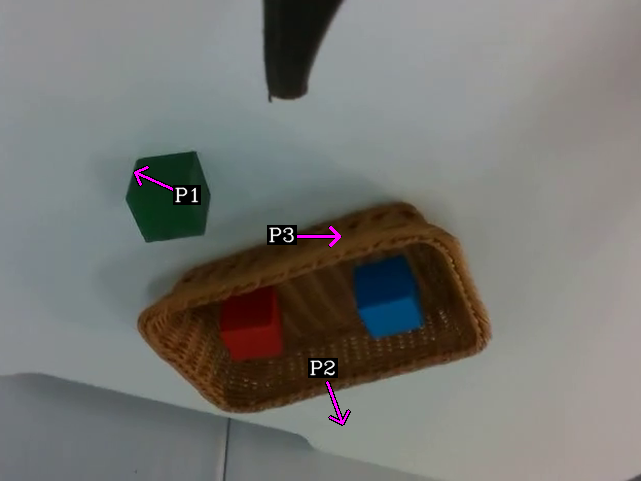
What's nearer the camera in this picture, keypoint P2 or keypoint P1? Keypoint P1.
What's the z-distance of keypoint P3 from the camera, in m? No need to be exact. 0.53 m.
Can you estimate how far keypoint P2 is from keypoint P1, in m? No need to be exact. 0.47 m.
